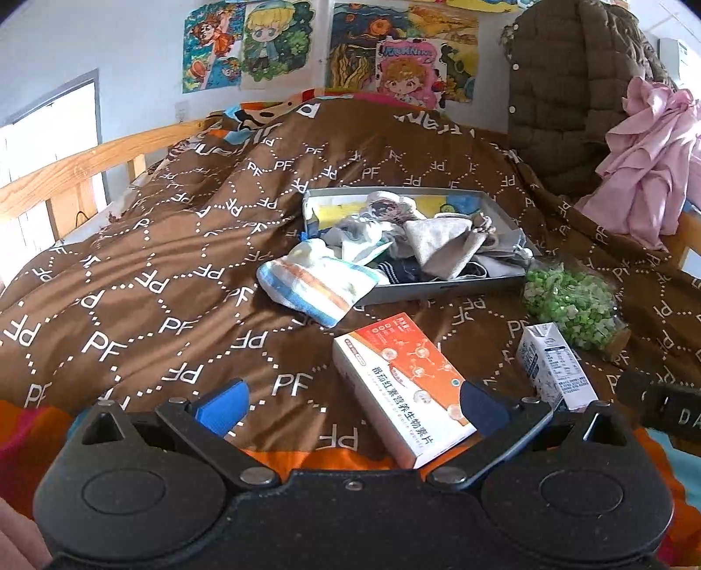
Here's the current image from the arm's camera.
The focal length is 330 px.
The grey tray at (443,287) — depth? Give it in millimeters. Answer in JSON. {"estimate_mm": 393}
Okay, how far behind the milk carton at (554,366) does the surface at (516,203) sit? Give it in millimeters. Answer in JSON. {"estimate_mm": 335}
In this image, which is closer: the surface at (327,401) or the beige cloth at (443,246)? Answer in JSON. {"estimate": "surface at (327,401)"}
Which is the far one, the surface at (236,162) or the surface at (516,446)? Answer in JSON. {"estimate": "surface at (236,162)"}
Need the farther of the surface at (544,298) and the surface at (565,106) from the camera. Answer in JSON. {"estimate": "surface at (565,106)"}
